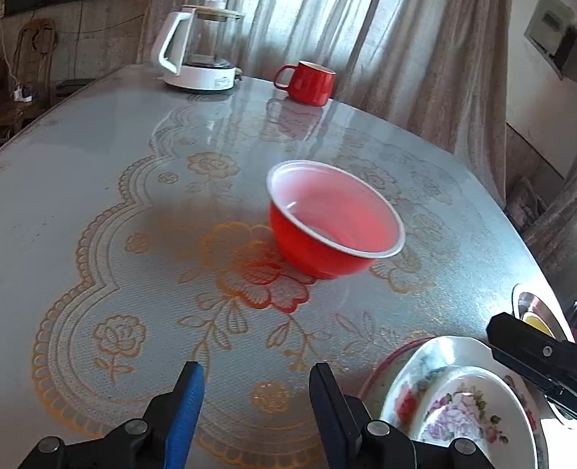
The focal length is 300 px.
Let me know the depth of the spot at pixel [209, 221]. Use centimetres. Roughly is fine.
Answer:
24 centimetres from the camera.
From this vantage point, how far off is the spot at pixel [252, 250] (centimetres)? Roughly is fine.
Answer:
That's 23 centimetres.
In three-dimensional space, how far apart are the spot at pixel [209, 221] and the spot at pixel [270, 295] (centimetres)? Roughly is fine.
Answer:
Roughly 8 centimetres.
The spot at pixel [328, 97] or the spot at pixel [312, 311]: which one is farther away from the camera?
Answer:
Looks like the spot at pixel [328, 97].
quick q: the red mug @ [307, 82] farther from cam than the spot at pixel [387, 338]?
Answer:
yep
